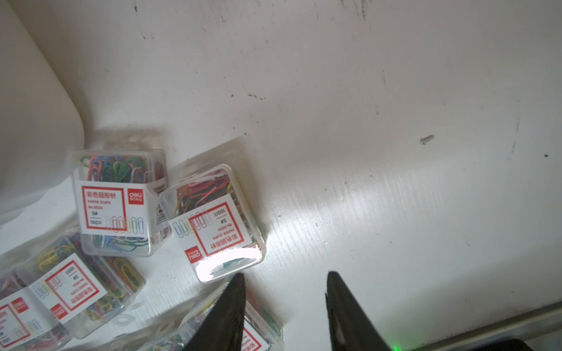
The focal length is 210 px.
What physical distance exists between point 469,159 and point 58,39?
0.988 feet

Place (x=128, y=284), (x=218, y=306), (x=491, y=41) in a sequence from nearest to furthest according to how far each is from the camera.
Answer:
(x=218, y=306) → (x=491, y=41) → (x=128, y=284)

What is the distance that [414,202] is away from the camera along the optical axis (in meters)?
0.154

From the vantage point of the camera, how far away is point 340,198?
15.5 cm

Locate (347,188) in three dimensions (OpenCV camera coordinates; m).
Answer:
(0.050, 0.008, 0.154)

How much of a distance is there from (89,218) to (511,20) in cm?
31.1

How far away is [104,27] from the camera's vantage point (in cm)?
13.9

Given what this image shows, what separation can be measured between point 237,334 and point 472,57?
209 millimetres

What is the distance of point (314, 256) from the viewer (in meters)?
0.164

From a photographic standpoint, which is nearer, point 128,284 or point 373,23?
point 373,23

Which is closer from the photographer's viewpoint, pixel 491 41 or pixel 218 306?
pixel 218 306

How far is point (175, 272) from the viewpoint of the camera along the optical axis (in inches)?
6.74

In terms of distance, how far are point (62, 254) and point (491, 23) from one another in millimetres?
334

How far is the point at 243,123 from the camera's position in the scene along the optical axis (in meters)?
0.148

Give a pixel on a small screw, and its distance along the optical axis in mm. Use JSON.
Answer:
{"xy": [427, 139], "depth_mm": 146}

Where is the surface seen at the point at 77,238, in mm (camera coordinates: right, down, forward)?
(-149, 43, 153)

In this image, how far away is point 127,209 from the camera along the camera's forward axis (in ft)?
0.453

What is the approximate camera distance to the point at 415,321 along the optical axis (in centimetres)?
17.0
